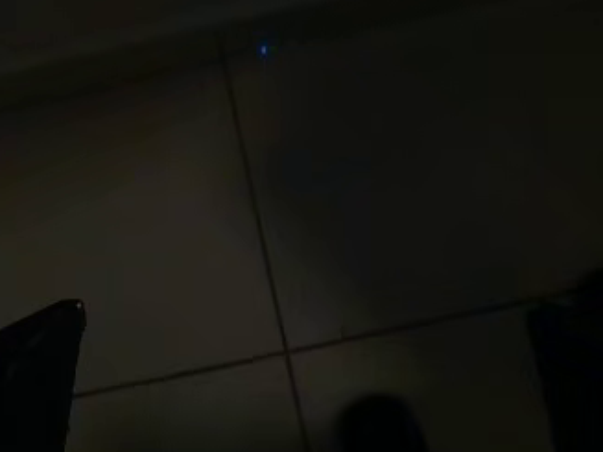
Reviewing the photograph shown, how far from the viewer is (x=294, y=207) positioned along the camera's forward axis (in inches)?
25.51

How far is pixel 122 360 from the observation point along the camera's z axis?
628 millimetres

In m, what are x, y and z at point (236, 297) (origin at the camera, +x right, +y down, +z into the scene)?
(-0.057, 0.063, 0.639)

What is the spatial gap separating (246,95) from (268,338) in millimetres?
215

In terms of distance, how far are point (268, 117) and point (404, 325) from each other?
0.712 feet

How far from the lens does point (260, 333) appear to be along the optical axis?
2.091 feet

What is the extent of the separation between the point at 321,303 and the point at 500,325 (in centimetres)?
15.4

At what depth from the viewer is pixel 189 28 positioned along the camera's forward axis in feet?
1.883

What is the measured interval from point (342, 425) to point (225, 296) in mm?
149

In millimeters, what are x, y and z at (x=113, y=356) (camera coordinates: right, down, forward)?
(-163, 113, 628)

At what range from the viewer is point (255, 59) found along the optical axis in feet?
2.155

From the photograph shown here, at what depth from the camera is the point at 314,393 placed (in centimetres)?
63.5

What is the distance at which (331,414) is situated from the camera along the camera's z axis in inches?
24.99

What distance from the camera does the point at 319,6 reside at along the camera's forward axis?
0.598 meters

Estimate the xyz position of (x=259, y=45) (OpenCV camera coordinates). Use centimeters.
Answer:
(-3.8, -15.8, 64.7)

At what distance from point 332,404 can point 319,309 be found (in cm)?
8.3

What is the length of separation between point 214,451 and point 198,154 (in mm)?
258

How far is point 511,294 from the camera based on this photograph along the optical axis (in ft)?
2.119
